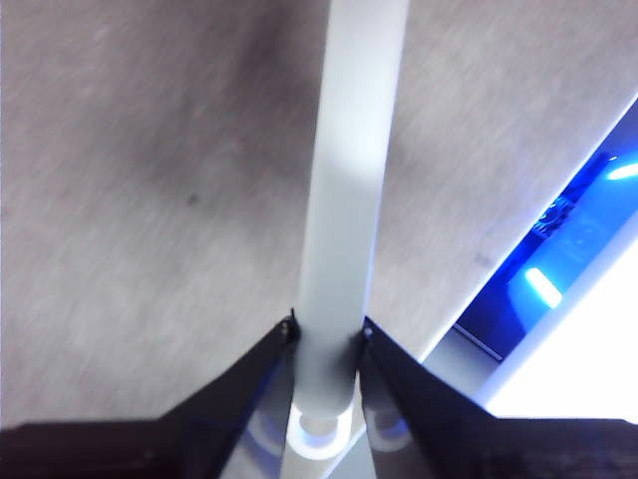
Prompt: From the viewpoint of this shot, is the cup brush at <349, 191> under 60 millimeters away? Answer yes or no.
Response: No.

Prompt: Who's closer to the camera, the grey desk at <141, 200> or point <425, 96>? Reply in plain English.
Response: The grey desk at <141, 200> and point <425, 96> differ in depth, and the closer of them is point <425, 96>.

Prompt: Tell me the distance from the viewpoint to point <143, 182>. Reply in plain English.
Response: The camera sees point <143, 182> at a depth of 253 millimeters.

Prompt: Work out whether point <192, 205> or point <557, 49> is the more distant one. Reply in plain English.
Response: In this photo, of point <192, 205> and point <557, 49>, the more distant one is point <192, 205>.

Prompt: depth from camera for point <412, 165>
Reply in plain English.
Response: The range from the camera to point <412, 165> is 226 millimeters.

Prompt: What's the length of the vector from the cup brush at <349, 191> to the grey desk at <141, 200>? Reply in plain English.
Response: The straight-line distance between the cup brush at <349, 191> and the grey desk at <141, 200> is 183 millimeters.

